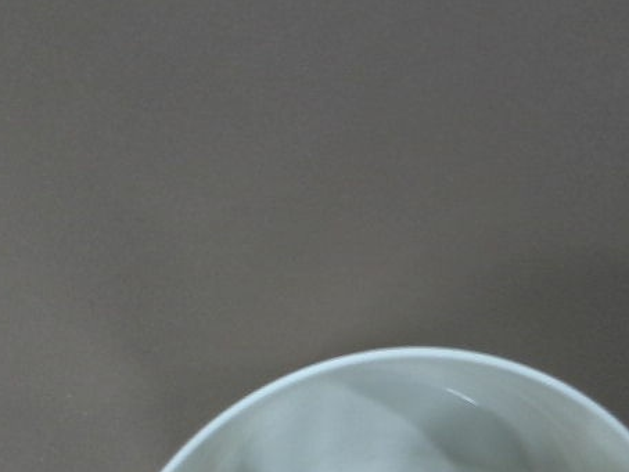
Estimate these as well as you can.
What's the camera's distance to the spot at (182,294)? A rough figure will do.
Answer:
16 centimeters
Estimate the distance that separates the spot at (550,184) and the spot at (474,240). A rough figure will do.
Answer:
2 centimeters
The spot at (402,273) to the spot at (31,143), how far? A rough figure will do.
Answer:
9 centimeters
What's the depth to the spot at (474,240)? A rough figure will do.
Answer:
16 centimeters
